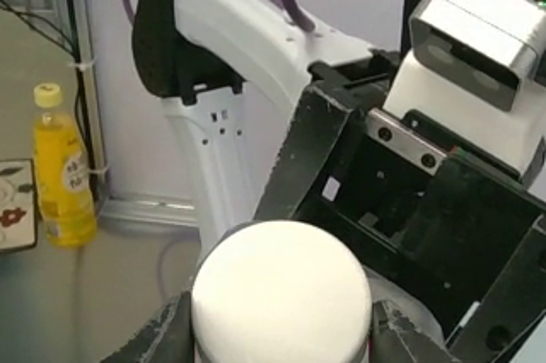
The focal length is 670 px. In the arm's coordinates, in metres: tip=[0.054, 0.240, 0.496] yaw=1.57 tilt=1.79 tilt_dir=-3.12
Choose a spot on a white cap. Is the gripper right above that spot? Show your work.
White cap: at (280, 292)
Where the gripper would land: (285, 307)
Offset right in the image ≈ -0.002 m
Offset up in the image ≈ -0.005 m (measured in the arm's xy plane; from this camera angle, the point appears above the landing spot)
Image right, in the arm's axes = (cos(yaw), sin(yaw)) = (cos(1.57), sin(1.57)) = (0.001, 1.000)
Image up, in the arm's axes = (-sin(yaw), cos(yaw)) = (-1.000, 0.001)
Move = offset right * image right + offset up * image up = -0.002 * (0.001, 1.000) + (-0.005) * (-1.000, 0.001) = (0.005, -0.002) m
New position = tip + move = (0.054, 0.240) + (0.005, -0.002) = (0.059, 0.238) m
Distance to move = sqrt(0.005^2 + (-0.002)^2) = 0.005 m
Lined up (within 0.02 m)? 0.005 < 0.02, so yes
